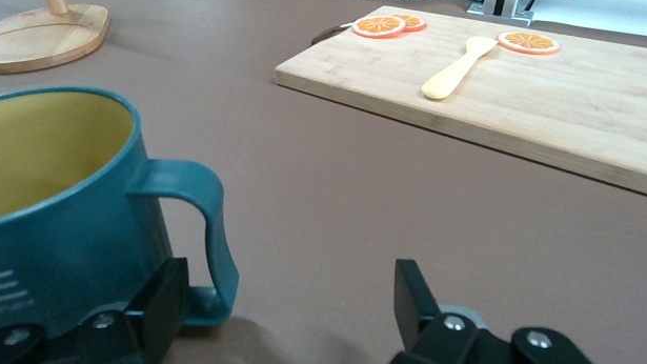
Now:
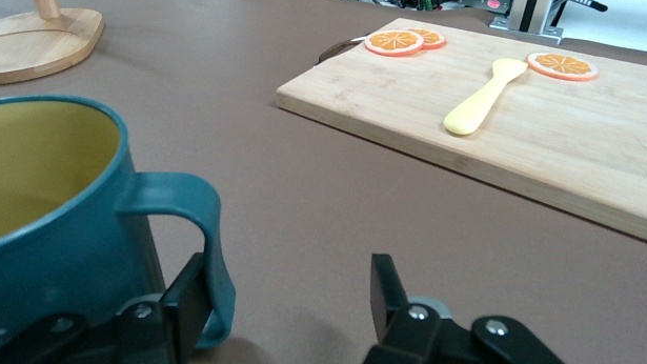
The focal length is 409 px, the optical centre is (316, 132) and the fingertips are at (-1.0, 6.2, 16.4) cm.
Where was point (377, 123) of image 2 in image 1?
[364, 92]
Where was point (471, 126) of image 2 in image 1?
[445, 92]
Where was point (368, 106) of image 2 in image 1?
[356, 79]
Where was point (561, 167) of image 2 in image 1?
[520, 122]
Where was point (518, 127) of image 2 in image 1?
[486, 92]
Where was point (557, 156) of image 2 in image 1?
[517, 113]
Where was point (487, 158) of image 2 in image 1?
[458, 116]
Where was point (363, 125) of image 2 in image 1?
[352, 95]
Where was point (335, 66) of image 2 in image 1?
[326, 48]
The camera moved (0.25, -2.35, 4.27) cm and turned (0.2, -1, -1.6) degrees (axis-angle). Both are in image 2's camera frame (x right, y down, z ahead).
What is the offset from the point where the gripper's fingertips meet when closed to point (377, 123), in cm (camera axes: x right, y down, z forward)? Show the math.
Same point in image 1: (364, 92)
Lens distortion: small
Without the rotation = (364, 92) rotated by (-0.2, 1, 1.6) degrees = (372, 95)
Disparity in y = 95 − 123 = -28 px
Pixels from centre = 95 − 132 = -37 px
Depth = (focal length × move down − pixels from centre × move ahead) / disparity = (409 × (-2.35) − (-37) × 4.27) / (-28) = (-961.15 − (-157.99)) / (-28) = -803.16 / (-28) = 28.7 cm
Right of the camera = (x − centre x) × depth / focal length = (377 − 316) × 28.7 / 409 = 4.3 cm
Down from the camera = (y − centre y) × depth / focal length = (123 − 132) × 28.7 / 409 = -0.6 cm
From the fingertips = (right, down, depth) − fingertips = (4.3, -0.6, 28.7) − (-1.0, 6.2, 16.4) = (5.3, -6.8, 12.3) cm
Would the fingertips close on that exact spot? no
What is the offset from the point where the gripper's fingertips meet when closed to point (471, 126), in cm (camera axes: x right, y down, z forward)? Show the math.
Same point in image 1: (445, 92)
Lens distortion: small
Without the rotation = (445, 92) rotated by (-0.2, 1, 1.6) degrees = (454, 97)
Disparity in y = 97 − 126 = -29 px
Pixels from centre = 97 − 132 = -35 px
Depth = (focal length × move down − pixels from centre × move ahead) / disparity = (409 × (-2.35) − (-35) × 4.27) / (-29) = (-961.15 − (-149.45)) / (-29) = -811.7 / (-29) = 28.0 cm
Right of the camera = (x − centre x) × depth / focal length = (471 − 316) × 28.0 / 409 = 10.6 cm
Down from the camera = (y − centre y) × depth / focal length = (126 − 132) × 28.0 / 409 = -0.4 cm
From the fingertips = (right, down, depth) − fingertips = (10.6, -0.4, 28.0) − (-1.0, 6.2, 16.4) = (11.6, -6.6, 11.6) cm
Would the fingertips close on that exact spot? no
